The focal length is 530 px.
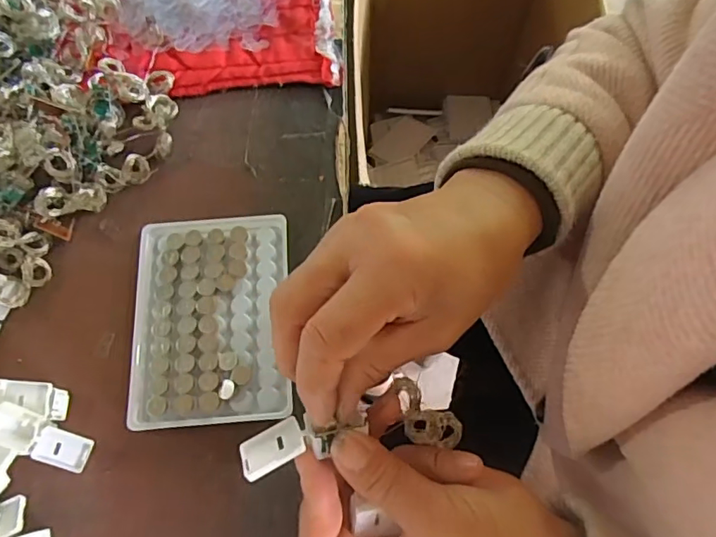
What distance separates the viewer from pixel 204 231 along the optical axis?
1.144ft

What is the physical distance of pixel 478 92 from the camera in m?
1.14

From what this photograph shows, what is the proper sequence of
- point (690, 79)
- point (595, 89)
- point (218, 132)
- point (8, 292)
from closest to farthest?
point (690, 79) → point (595, 89) → point (8, 292) → point (218, 132)

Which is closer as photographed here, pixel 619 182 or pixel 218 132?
pixel 619 182

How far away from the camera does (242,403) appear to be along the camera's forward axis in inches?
12.11

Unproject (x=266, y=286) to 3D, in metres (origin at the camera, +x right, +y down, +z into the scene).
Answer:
(-0.057, 0.011, 0.333)

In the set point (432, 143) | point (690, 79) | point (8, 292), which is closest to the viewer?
point (690, 79)

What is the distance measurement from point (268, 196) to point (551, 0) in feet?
2.70

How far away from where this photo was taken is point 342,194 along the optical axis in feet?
1.19

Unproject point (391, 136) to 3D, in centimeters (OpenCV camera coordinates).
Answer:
(6.9, -27.3, 109.3)

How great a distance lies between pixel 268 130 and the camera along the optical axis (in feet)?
1.25

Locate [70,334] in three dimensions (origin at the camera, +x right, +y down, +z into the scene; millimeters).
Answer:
(-179, 41, 329)

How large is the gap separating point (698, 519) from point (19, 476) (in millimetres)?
335

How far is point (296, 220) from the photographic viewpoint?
0.35m

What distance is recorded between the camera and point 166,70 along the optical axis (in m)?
0.39

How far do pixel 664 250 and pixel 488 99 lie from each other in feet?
3.33

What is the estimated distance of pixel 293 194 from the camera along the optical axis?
36.2 centimetres

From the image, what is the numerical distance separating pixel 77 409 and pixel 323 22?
0.32 metres

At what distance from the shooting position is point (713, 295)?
0.599 feet

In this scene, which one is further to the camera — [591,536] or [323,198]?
[323,198]

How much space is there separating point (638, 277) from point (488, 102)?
101.3 centimetres

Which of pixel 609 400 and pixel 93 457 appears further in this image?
pixel 93 457

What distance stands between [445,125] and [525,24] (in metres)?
0.24
